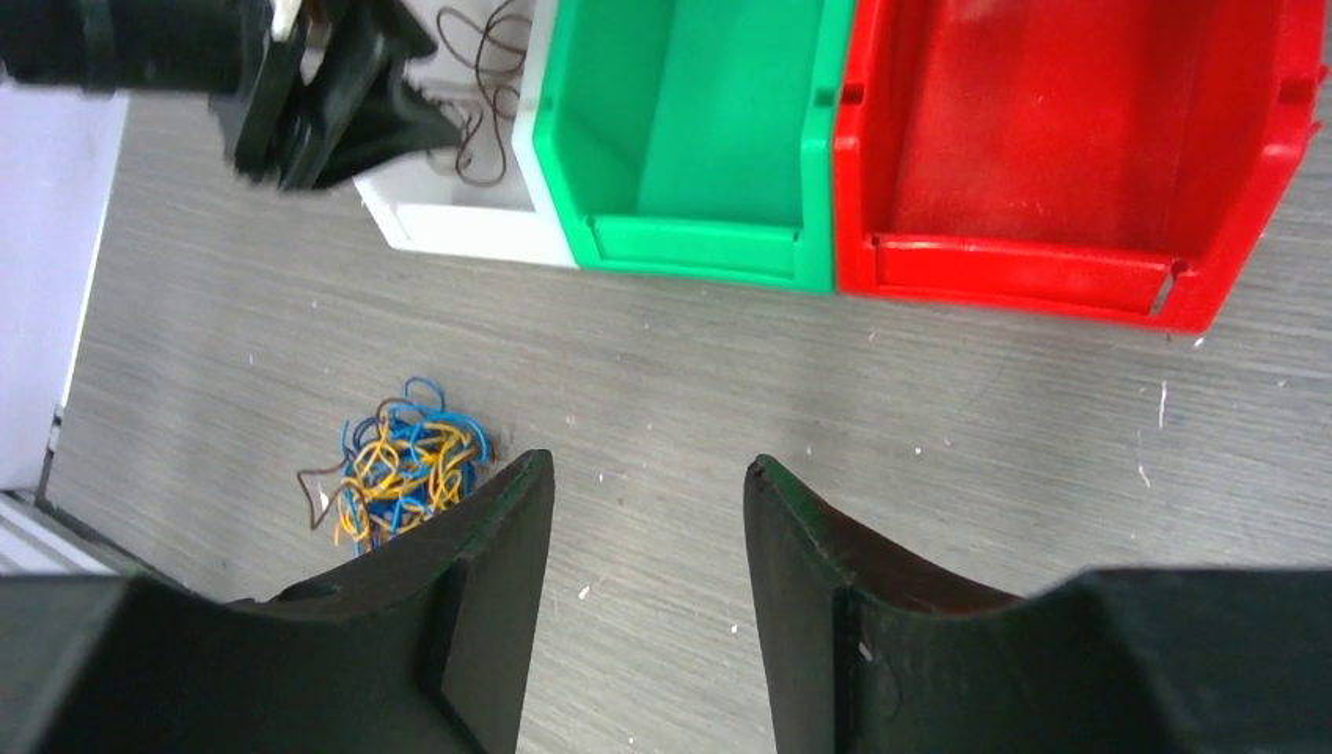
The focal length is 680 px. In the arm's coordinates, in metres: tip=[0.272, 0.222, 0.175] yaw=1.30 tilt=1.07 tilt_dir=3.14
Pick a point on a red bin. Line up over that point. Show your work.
Red bin: at (1070, 145)
Spot straight below the gripper: (811, 471)
Gap right in the image ~ 0.107 m
Gap up in the image ~ 0.123 m
Image right, in the arm's axes = (cos(yaw), sin(yaw)) = (cos(1.30), sin(1.30)) = (0.267, 0.964)
Image up, in the arm's axes = (-sin(yaw), cos(yaw)) = (-0.964, 0.267)
Move = gap right * image right + gap up * image up = 0.107 * (0.267, 0.964) + 0.123 * (-0.964, 0.267) = (-0.090, 0.136) m
New position = tip + move = (0.272, 0.222) + (-0.090, 0.136) = (0.182, 0.358) m
Length of the move = sqrt((-0.090)**2 + 0.136**2) = 0.163 m
Already lined up (within 0.02 m)? 0.163 >= 0.02, so no
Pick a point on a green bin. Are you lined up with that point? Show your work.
Green bin: at (691, 87)
Spot straight below the gripper: (811, 471)
Gap right in the image ~ -0.048 m
Gap up in the image ~ 0.186 m
Image right, in the arm's axes = (cos(yaw), sin(yaw)) = (cos(1.30), sin(1.30)) = (0.267, 0.964)
Image up, in the arm's axes = (-sin(yaw), cos(yaw)) = (-0.964, 0.267)
Move = gap right * image right + gap up * image up = -0.048 * (0.267, 0.964) + 0.186 * (-0.964, 0.267) = (-0.192, 0.003) m
New position = tip + move = (0.272, 0.222) + (-0.192, 0.003) = (0.080, 0.225) m
Length of the move = sqrt((-0.192)**2 + 0.003**2) = 0.192 m
Lined up (within 0.02 m)? 0.192 >= 0.02, so no
